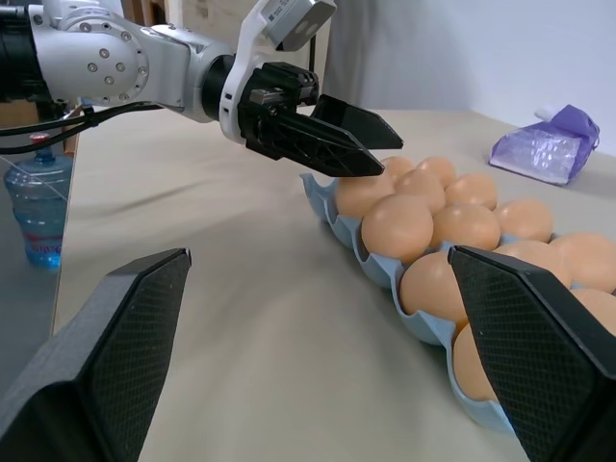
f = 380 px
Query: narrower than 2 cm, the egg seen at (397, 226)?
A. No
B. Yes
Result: A
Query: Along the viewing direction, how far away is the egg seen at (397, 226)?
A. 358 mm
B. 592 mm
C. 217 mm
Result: C
